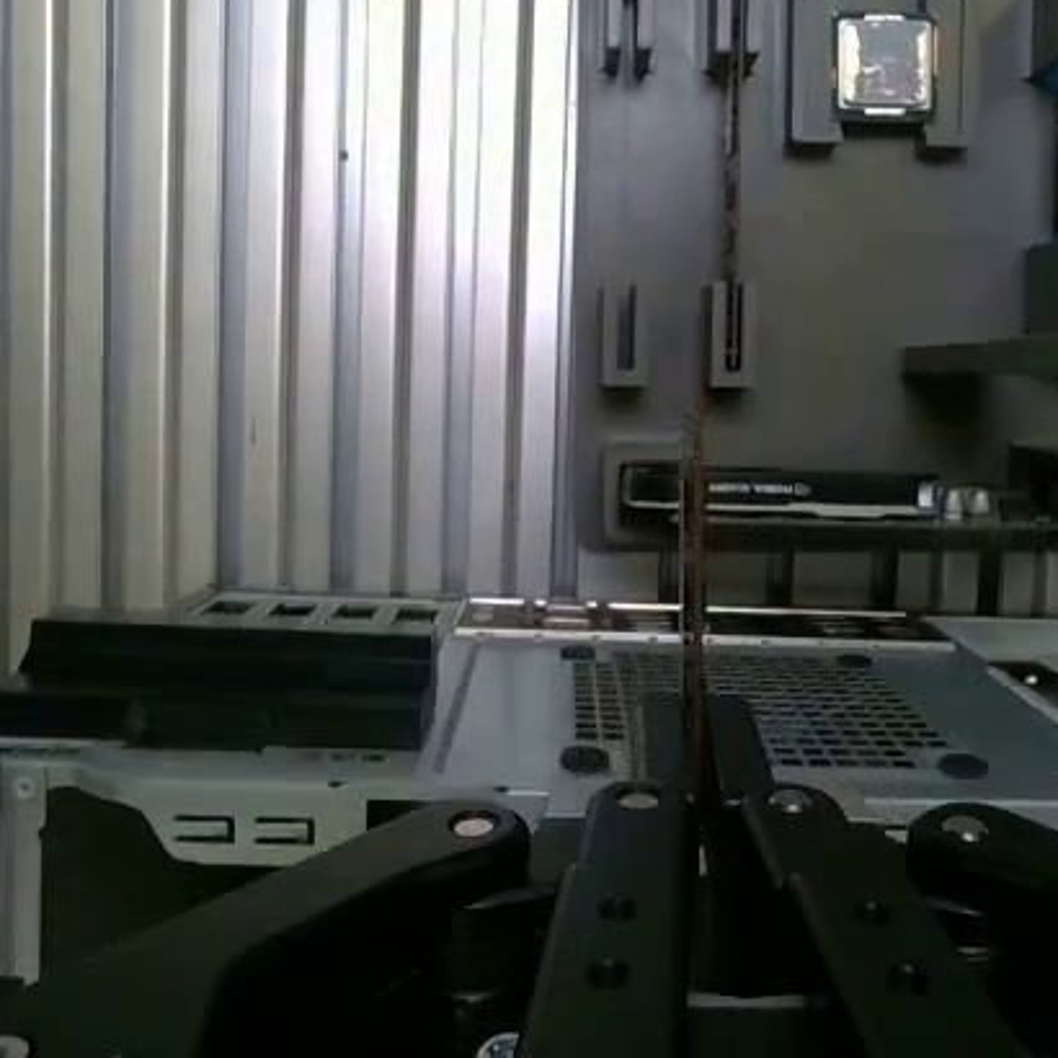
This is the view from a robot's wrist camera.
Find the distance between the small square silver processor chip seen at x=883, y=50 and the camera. From the viewpoint of this photo, the small square silver processor chip seen at x=883, y=50 is 13.5in away.
